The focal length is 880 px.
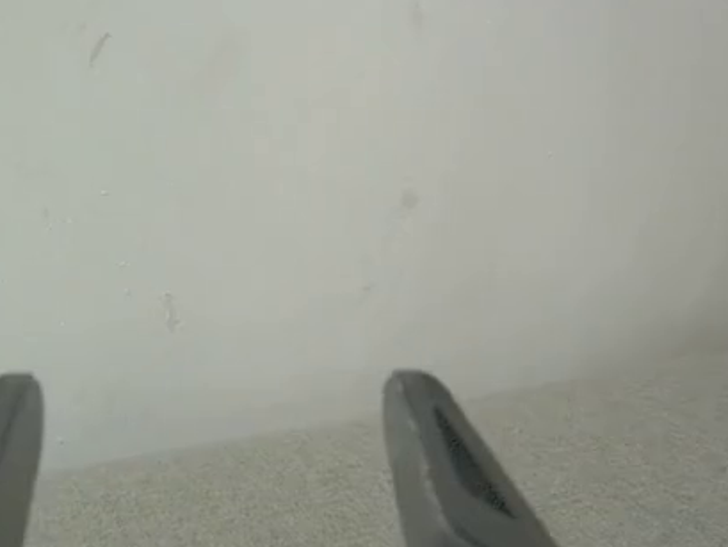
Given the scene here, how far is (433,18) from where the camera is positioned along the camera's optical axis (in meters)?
0.418

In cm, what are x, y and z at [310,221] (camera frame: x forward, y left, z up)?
(43.7, 2.7, 2.5)

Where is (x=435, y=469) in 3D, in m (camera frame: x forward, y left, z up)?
(0.089, -0.007, -0.019)

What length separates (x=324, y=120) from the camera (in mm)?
417

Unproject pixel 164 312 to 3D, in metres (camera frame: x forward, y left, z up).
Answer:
(0.425, 0.098, -0.019)

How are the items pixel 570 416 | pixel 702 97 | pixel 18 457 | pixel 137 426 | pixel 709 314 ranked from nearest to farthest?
pixel 18 457, pixel 570 416, pixel 137 426, pixel 702 97, pixel 709 314

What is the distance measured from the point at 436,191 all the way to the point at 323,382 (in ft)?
0.390

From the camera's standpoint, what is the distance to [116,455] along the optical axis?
44.6 cm

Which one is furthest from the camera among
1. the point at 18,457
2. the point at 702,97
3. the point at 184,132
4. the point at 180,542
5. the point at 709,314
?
the point at 709,314

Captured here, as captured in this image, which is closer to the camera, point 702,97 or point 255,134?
point 255,134

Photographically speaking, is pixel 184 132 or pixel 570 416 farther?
pixel 184 132

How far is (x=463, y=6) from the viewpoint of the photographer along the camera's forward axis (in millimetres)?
421

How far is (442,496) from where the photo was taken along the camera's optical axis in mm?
85

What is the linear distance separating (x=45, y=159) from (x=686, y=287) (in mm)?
389

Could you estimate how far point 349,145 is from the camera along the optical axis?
16.86 inches

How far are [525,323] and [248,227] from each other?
185 mm

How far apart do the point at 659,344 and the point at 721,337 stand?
0.050m

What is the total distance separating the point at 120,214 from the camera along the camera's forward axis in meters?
0.394

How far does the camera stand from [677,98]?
499 mm

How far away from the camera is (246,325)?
17.57 inches

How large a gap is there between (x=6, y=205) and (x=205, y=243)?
0.095m

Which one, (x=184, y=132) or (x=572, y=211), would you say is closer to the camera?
(x=184, y=132)

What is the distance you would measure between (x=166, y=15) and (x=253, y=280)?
0.137 m
